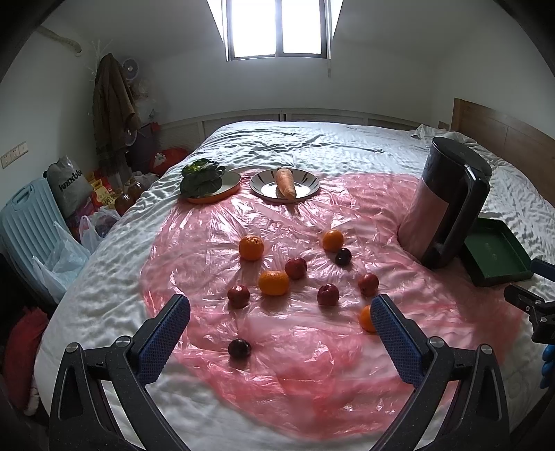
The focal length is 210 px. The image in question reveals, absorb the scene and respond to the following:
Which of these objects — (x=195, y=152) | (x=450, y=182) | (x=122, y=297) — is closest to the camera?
(x=450, y=182)

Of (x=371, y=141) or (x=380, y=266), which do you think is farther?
(x=371, y=141)

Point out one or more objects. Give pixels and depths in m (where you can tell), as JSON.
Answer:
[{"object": "dark plum", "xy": [239, 349], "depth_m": 0.223}, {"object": "carrot", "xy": [285, 183], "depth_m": 0.518}, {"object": "orange-rimmed plate", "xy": [229, 186], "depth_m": 0.560}, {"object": "blue suitcase", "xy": [24, 222]}, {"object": "pink plastic sheet", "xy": [278, 347], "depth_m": 0.232}, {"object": "orange", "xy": [367, 319]}]

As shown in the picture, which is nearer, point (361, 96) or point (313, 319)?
point (313, 319)

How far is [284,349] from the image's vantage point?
229 mm

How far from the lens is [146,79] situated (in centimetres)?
139.9

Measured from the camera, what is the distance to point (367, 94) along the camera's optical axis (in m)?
1.599

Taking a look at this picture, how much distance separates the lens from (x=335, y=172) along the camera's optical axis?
0.637 metres

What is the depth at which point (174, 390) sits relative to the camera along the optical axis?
0.180 m

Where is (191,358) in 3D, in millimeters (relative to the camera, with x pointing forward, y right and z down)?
(215, -109, 154)

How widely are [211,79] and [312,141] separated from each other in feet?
4.642

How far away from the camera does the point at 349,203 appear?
48.5cm

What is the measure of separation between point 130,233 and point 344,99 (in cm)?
202.8

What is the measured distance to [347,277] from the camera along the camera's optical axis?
0.326m

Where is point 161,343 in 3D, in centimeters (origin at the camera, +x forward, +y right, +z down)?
(7.4, -5.1, 4.8)

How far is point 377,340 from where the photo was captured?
8.84 inches

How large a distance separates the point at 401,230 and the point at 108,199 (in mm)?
1842

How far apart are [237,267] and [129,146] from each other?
194.2 cm
